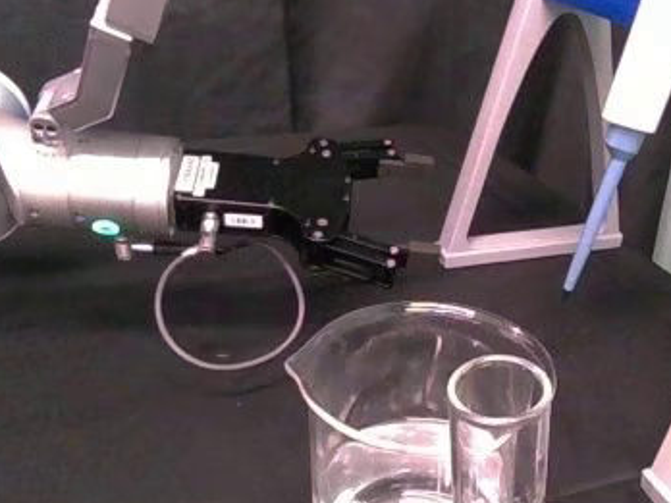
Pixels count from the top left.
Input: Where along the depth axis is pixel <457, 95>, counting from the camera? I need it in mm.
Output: 919 millimetres
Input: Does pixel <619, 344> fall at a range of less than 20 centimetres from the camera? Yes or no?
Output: No
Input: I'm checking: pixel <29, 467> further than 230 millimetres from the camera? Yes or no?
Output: Yes
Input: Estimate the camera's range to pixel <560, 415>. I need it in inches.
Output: 17.2 inches
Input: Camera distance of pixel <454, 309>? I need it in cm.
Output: 30.7 centimetres
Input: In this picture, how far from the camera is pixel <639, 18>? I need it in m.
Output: 0.368 metres
